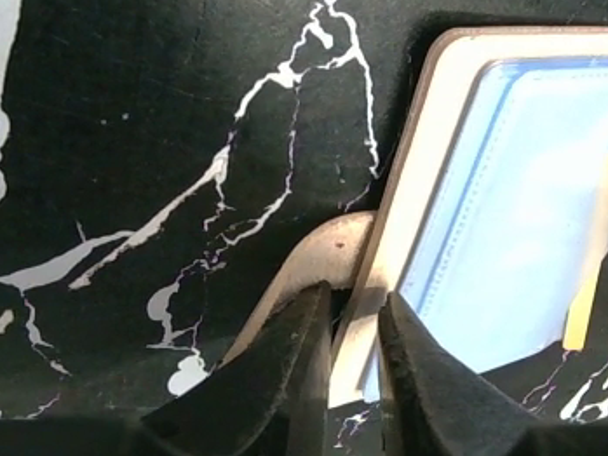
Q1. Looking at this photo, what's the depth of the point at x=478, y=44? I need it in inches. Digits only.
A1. 4.4

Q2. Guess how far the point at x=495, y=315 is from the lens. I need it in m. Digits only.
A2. 0.175

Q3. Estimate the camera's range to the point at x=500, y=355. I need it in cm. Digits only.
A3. 19.2

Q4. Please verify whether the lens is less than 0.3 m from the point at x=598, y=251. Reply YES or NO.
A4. YES.

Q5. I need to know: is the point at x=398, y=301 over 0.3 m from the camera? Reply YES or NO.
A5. NO.

